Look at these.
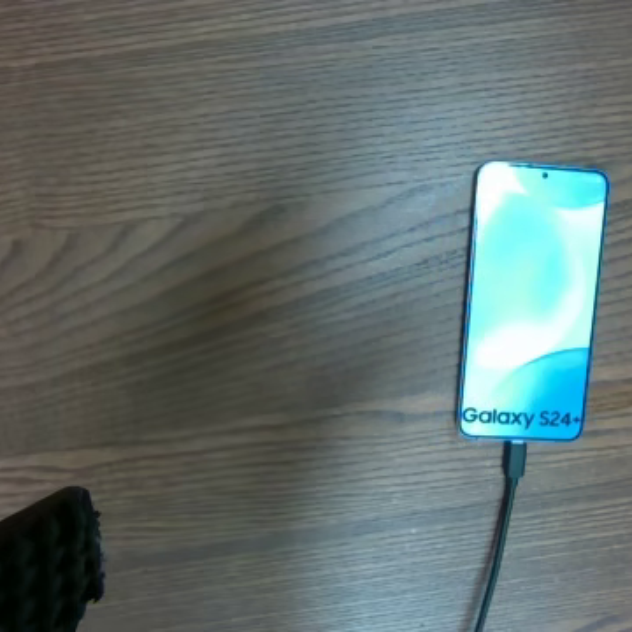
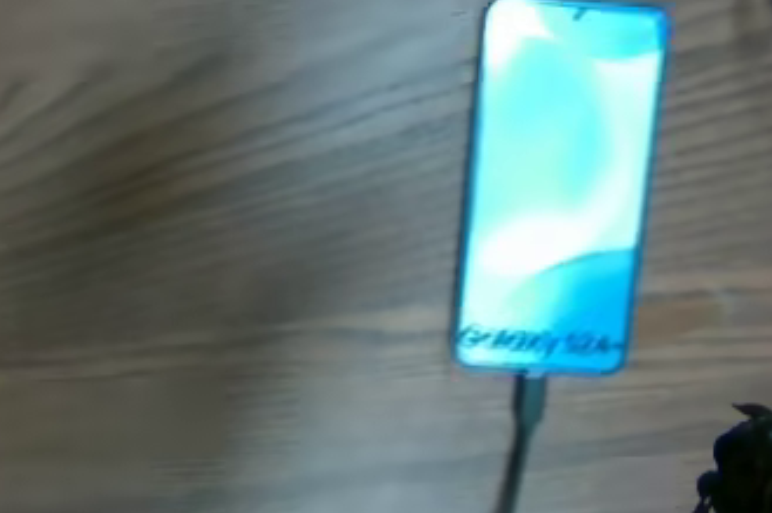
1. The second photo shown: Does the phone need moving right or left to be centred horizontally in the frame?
Left.
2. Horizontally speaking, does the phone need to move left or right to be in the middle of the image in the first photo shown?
Left.
